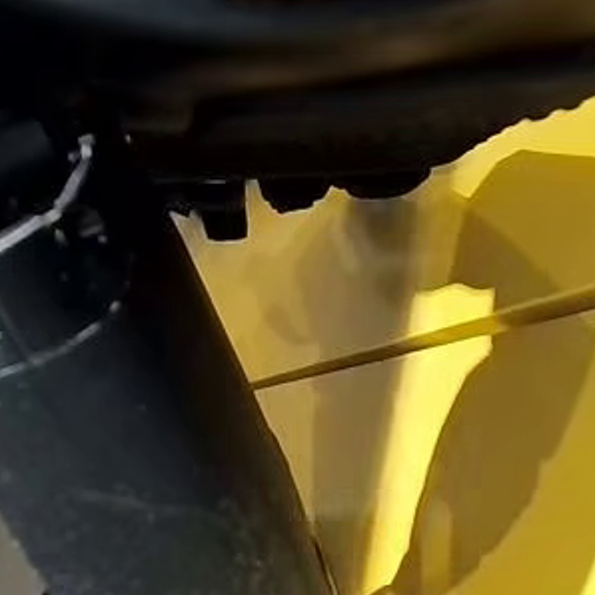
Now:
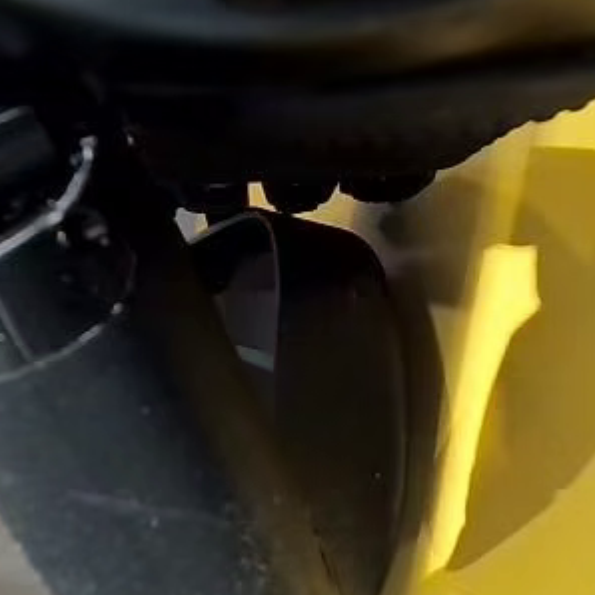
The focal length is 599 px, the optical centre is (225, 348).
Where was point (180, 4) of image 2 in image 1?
on the gripper
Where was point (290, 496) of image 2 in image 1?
on the gripper
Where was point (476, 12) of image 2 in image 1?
on the gripper
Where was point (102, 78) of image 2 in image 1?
on the gripper
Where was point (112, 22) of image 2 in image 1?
on the gripper
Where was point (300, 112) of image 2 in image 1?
on the gripper
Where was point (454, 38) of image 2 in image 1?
on the gripper
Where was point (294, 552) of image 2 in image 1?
on the gripper
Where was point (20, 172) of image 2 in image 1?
on the gripper
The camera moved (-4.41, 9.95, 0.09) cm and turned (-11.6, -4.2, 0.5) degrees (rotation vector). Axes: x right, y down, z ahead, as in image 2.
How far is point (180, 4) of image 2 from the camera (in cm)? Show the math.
Match in image 1: it moves with the camera, so can't triangulate
Estimated depth ≈ 4.4 cm
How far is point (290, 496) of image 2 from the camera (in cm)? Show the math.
Match in image 1: it moves with the camera, so can't triangulate
Estimated depth ≈ 7.2 cm
